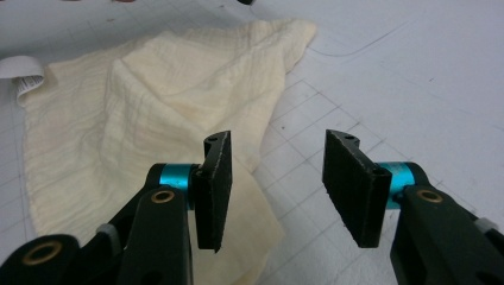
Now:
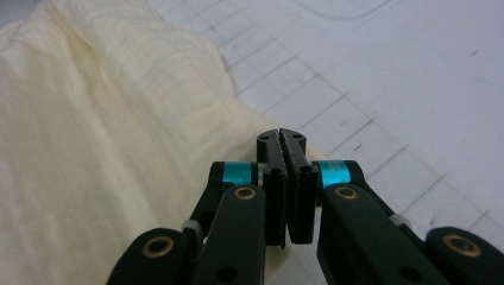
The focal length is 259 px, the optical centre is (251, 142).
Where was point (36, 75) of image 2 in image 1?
[104, 90]
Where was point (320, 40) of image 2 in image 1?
[320, 70]
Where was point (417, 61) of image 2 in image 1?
[391, 84]
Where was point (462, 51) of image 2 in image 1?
[423, 78]
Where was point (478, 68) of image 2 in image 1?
[434, 89]
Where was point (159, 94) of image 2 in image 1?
[201, 103]
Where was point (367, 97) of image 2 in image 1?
[356, 108]
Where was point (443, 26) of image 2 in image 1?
[410, 62]
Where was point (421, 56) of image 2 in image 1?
[394, 81]
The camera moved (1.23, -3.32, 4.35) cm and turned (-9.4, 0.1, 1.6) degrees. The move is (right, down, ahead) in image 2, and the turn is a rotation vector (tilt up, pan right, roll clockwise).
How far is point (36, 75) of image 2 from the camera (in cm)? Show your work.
Same point in image 1: (104, 90)
Lens distortion: small
Without the rotation = (104, 90) rotated by (9.4, -0.1, -1.6) degrees = (94, 48)
Parallax in x = 94 − 36 = 58 px
Pixels from centre = 94 − 251 = -157 px
Depth = (focal length × move right − pixels from centre × move ahead) / parallax = (259 × 1.23 − (-157) × 4.35) / 58 = (318.57 − (-682.95)) / 58 = 1001.52 / 58 = 17.3 cm
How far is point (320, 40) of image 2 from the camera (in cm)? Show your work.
Same point in image 1: (320, 70)
Lens distortion: small
Without the rotation = (320, 70) rotated by (9.4, -0.1, -1.6) degrees = (321, 20)
Parallax in y = 20 − 40 = -20 px
Pixels from centre = 20 − 142 = -122 px
Depth = (focal length × move down − pixels from centre × move ahead) / parallax = (259 × (-3.32) − (-122) × 4.35) / (-20) = (-859.88 − (-530.7)) / (-20) = -329.18 / (-20) = 16.5 cm
